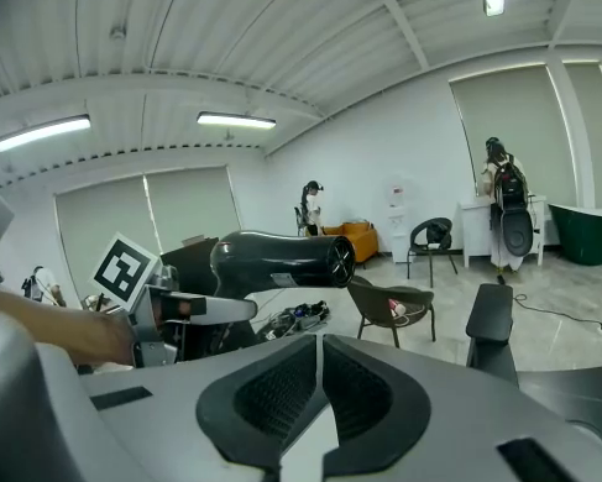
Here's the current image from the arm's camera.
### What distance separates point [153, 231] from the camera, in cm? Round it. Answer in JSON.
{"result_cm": 311}

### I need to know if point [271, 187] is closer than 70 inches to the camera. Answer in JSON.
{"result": false}

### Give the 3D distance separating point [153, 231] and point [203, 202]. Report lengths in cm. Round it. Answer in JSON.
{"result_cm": 113}

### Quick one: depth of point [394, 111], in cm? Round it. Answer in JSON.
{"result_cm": 230}

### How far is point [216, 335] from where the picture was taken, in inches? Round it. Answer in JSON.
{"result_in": 9}

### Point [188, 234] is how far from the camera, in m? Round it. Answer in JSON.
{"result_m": 3.53}

